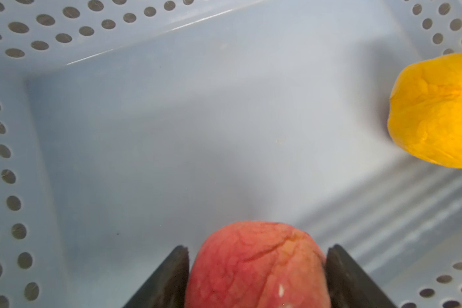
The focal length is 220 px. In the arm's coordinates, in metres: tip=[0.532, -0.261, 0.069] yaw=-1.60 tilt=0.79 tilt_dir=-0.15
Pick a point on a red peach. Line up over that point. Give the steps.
Red peach: at (257, 281)
Spot straight below the gripper: (256, 254)
Error right in the image ≈ -0.002 m
Error up in the image ≈ -0.005 m
Image right, in the arm's axes = (cos(yaw), sin(yaw)) = (cos(-1.60), sin(-1.60)) = (-0.029, -1.000)
Image up, in the arm's axes = (-sin(yaw), cos(yaw)) = (1.000, -0.029)
Move = error right × image right + error up × image up = -0.002 × (-0.029, -1.000) + (-0.005) × (1.000, -0.029) = (-0.005, 0.002) m
Goal = tip + move = (0.532, -0.261) + (-0.005, 0.002) = (0.527, -0.259) m
Distance to move = √((-0.005)² + 0.002²) = 0.005 m
Lined up before the move (within 0.02 m)? 0.005 < 0.02, so yes
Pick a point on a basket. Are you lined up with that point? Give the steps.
Basket: at (171, 71)
Spot straight below the gripper: (256, 254)
Error right in the image ≈ -0.060 m
Error up in the image ≈ 0.110 m
Image right, in the arm's axes = (cos(yaw), sin(yaw)) = (cos(-1.60), sin(-1.60)) = (-0.029, -1.000)
Image up, in the arm's axes = (-sin(yaw), cos(yaw)) = (1.000, -0.029)
Move = error right × image right + error up × image up = -0.060 × (-0.029, -1.000) + 0.110 × (1.000, -0.029) = (0.112, 0.057) m
Goal = tip + move = (0.532, -0.261) + (0.112, 0.057) = (0.644, -0.204) m
Distance to move = √(0.112² + 0.057²) = 0.126 m
Lined up (within 0.02 m)? 0.126 ≥ 0.02, so no
